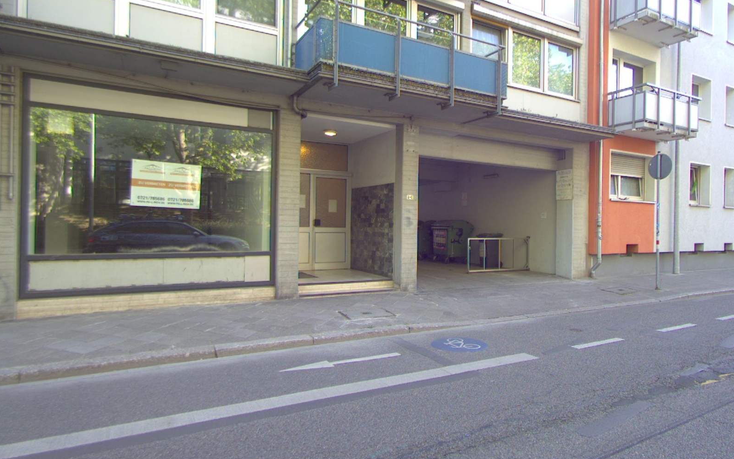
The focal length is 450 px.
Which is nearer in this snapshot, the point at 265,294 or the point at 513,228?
the point at 265,294

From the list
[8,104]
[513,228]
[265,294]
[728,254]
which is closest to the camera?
[8,104]

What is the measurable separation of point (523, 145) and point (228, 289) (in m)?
8.10

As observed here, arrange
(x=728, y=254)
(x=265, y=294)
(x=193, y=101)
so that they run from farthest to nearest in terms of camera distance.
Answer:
(x=728, y=254), (x=265, y=294), (x=193, y=101)

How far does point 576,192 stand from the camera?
1181 cm

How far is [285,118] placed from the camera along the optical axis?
829cm

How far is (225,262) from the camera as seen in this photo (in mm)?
8038

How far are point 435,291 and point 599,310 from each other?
10.1 feet

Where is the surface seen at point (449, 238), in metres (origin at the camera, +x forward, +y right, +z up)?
(15.18, 2.79, -0.29)

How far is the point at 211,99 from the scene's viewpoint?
307 inches

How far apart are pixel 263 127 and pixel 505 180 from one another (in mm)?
8516

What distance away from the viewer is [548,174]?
494 inches

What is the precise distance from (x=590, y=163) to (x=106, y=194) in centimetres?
1833

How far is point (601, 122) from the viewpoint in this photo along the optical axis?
469 inches

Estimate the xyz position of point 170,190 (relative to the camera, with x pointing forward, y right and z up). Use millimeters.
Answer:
(7666, -3199, 609)

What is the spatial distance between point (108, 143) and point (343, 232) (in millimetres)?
7053

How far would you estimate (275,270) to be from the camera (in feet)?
27.1

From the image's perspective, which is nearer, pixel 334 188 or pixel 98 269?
pixel 98 269

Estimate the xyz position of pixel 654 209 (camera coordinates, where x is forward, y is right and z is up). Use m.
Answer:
(13.18, 8.75, 0.59)

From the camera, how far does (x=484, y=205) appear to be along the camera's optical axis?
15007 millimetres

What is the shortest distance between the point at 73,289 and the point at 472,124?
803 centimetres

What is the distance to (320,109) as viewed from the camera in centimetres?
866

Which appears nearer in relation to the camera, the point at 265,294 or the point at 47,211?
the point at 265,294
